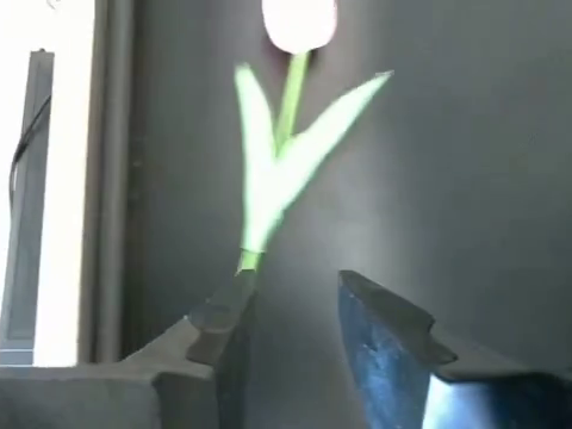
Calculate the distance from the point at <81, 124> to the point at <217, 70>. Give it in m.
=> 0.076
Would you say the point at <217, 70> sits under 0.1 metres away from the camera? Yes or no?
=> No.
At what distance from the camera does the point at <314, 405> appear in m?
=> 0.186
